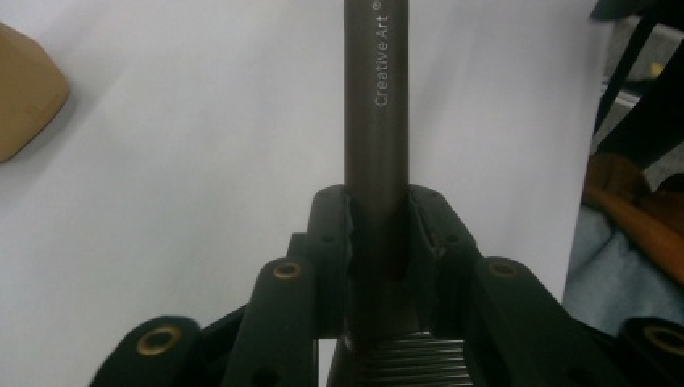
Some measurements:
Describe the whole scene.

Seen from above, a black gripper with jointed fingers holds a dark rod with pale lettering over a plain white surface. Part of a tan object shows at the left edge. On the right, beyond the edge of the white surface, are some dark straps or bars, something orange-brown and some blue-grey fabric.

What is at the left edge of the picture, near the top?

Part of a tan object

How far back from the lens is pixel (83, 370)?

16.0 cm

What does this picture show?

A black robotic gripper is closed around a dark, rod-shaped object above a white surface.

